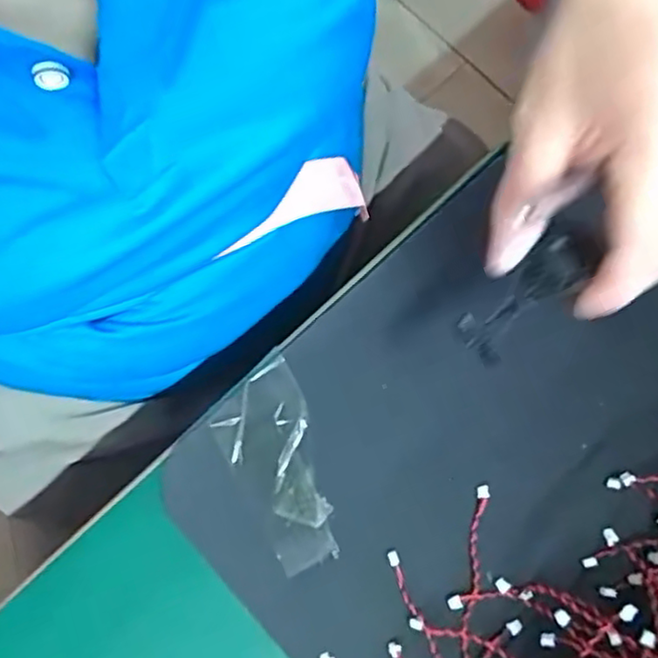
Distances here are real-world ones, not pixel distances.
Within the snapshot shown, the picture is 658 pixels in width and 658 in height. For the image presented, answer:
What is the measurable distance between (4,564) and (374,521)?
92.9 cm

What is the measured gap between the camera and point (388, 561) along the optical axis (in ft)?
0.952

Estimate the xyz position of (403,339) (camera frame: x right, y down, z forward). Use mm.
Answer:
(36, 5, 319)

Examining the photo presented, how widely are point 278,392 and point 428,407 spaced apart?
70 millimetres

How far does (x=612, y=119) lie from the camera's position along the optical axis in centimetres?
21.7

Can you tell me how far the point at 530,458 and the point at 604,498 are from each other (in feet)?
0.120

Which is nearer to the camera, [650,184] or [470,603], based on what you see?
[650,184]

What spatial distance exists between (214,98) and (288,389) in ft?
0.432

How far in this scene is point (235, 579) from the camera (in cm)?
29.4

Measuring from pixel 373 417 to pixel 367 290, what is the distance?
63mm

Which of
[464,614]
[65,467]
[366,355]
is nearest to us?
[464,614]

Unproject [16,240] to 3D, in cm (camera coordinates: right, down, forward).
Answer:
(-11.1, -3.1, 23.6)

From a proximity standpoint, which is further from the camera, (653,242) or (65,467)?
(65,467)

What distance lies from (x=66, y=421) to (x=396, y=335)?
0.826 feet

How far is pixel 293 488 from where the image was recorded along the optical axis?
30.1 cm

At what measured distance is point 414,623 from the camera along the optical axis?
28.0cm

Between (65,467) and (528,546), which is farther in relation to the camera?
(65,467)

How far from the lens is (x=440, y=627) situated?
282 millimetres

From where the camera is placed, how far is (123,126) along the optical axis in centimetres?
24.1

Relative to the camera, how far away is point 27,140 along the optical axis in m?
0.224

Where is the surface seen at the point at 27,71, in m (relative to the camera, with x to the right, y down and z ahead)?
(-0.097, -0.083, 0.214)

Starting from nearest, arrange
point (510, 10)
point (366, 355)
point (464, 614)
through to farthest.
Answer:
1. point (464, 614)
2. point (366, 355)
3. point (510, 10)

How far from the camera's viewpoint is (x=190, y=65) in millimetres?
245
